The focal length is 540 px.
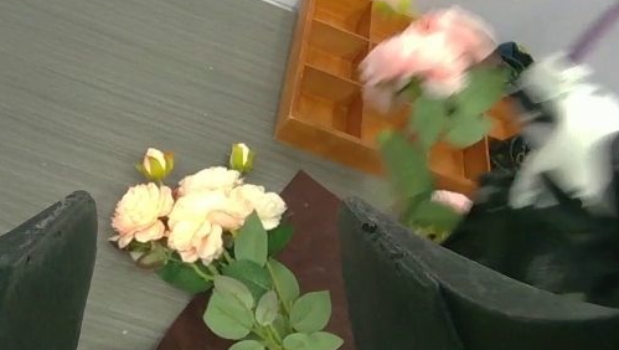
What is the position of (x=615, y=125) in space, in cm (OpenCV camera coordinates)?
(15.6, -2.6, 30.3)

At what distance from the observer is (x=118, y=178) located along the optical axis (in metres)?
0.52

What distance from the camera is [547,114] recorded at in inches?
12.34

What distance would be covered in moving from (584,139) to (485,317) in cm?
26.3

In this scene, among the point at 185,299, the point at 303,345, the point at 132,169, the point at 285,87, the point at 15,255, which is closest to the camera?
the point at 15,255

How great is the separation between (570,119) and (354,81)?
0.38 meters

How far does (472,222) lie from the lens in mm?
330

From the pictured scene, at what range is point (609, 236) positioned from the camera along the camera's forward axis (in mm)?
283

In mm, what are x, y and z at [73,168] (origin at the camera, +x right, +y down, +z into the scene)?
(-233, -6, 503)

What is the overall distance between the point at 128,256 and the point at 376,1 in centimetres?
49.1

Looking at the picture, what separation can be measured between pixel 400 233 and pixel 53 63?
54.3 cm

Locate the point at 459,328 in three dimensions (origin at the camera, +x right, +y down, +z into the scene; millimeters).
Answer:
(20, 21, 78)

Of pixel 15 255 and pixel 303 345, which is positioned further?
pixel 303 345

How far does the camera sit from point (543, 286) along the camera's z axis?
0.984 ft

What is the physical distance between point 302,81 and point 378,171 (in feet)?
0.47

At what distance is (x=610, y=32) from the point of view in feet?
2.54

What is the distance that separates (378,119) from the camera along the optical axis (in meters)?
0.69

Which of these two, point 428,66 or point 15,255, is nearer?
point 15,255

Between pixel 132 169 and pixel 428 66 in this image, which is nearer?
pixel 428 66

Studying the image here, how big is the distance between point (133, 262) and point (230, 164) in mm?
155

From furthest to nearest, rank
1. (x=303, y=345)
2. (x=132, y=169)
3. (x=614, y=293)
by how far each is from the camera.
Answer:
1. (x=132, y=169)
2. (x=303, y=345)
3. (x=614, y=293)

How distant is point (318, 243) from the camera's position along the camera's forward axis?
1.910 ft

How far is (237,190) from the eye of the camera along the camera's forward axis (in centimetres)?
51.3
